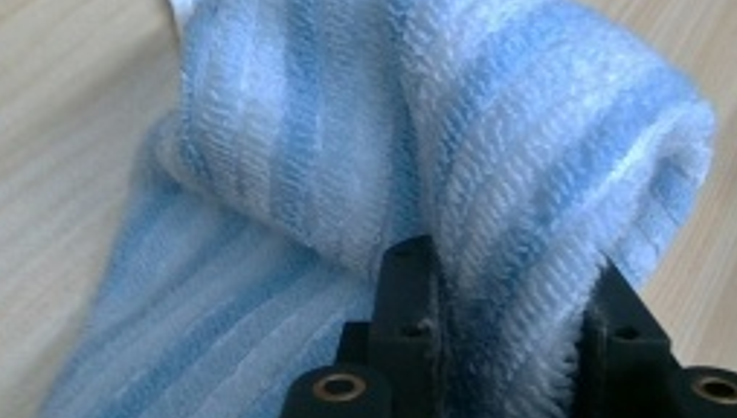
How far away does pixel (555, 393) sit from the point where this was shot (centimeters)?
7.9 centimeters
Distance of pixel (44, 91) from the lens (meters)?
0.164 meters
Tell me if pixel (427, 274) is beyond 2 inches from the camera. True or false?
true
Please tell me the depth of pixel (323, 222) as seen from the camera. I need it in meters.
0.117 meters
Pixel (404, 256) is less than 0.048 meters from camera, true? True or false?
false
